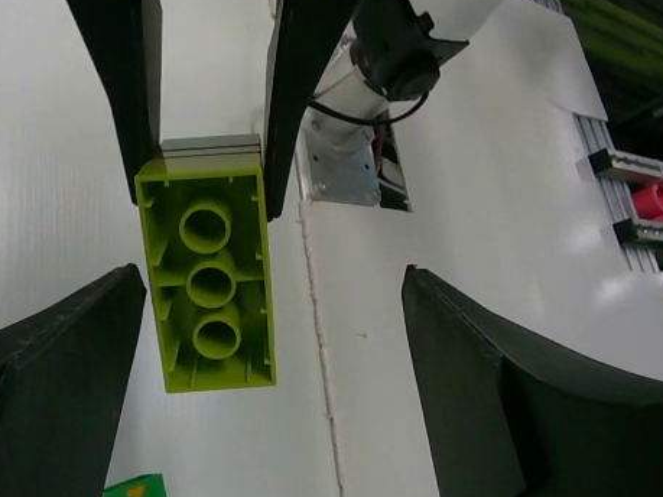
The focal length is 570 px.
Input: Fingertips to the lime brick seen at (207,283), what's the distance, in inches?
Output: Approx. 0.8in.
